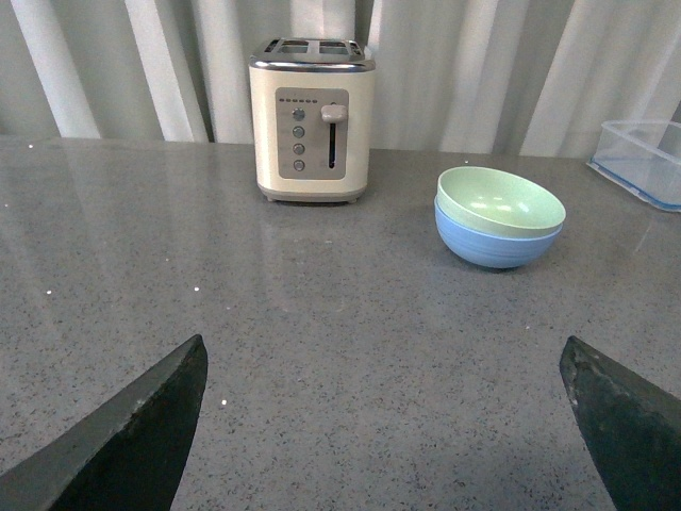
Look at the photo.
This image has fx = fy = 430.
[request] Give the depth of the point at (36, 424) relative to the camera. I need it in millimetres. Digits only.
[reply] 282
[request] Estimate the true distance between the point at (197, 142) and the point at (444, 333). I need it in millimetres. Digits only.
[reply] 622
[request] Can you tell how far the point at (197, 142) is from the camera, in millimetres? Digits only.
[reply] 792
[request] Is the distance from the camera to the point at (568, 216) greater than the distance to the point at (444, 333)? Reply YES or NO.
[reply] YES
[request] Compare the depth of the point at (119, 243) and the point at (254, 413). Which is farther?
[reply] point at (119, 243)
